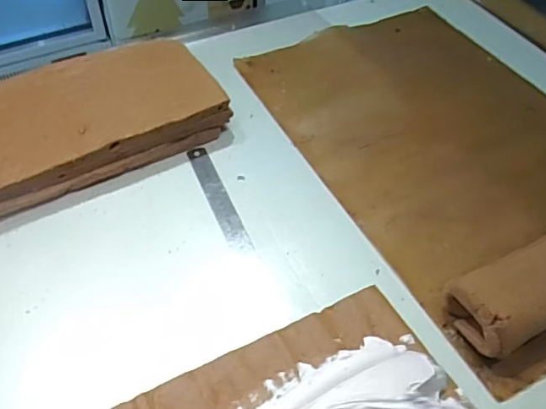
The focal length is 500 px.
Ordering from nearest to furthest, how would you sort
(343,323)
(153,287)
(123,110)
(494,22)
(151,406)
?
1. (151,406)
2. (343,323)
3. (153,287)
4. (123,110)
5. (494,22)

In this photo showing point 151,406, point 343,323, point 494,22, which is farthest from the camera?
point 494,22

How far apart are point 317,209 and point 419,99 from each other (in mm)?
257

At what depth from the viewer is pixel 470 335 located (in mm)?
520

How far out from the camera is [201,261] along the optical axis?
586 mm

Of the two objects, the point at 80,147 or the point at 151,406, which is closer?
the point at 151,406

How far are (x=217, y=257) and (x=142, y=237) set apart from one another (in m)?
0.09

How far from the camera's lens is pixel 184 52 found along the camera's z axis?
73.4 cm

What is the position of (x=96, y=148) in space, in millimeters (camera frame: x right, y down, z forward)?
(-216, -69, 602)

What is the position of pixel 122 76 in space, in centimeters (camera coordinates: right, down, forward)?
(-21.1, -17.9, 69.0)

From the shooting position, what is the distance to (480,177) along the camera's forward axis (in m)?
0.66

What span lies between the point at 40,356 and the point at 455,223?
0.49m

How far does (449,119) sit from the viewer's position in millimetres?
717

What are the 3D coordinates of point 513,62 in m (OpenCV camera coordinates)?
(0.388, -0.230, 0.839)

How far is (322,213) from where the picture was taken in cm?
62.7

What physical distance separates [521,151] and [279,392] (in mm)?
461

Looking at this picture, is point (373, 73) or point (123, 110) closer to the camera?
point (123, 110)

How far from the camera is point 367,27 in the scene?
902 millimetres

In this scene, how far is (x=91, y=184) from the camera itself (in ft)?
2.10

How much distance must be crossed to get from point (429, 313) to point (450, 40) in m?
0.53

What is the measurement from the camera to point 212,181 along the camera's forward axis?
653mm

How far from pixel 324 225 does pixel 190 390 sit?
0.836ft

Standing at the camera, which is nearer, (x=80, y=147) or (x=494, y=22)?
(x=80, y=147)
